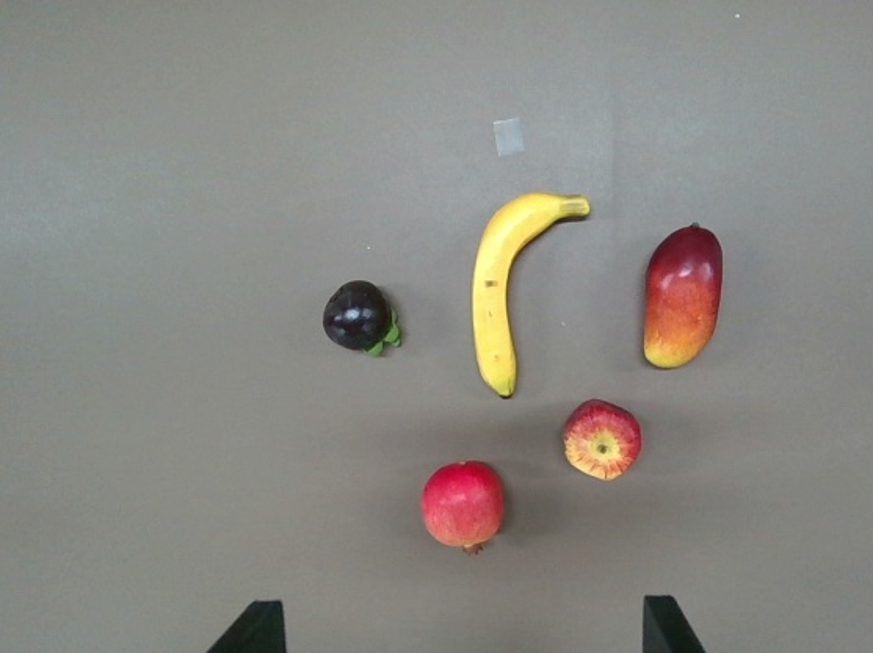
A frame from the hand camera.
[request] gripper to the banana: go left or go right?
[reply] right
[request] L/R offset to the small red apple located at column 601, row 429 from the tips? [inches]
[reply] 4 inches right
[request] What is the forward (approach-axis) distance from the jaw tips to the banana? [inches]
[reply] 15 inches
[request] As viewed from the wrist camera, by how much is the banana above or below the gripper's line? [inches]
[reply] 7 inches up
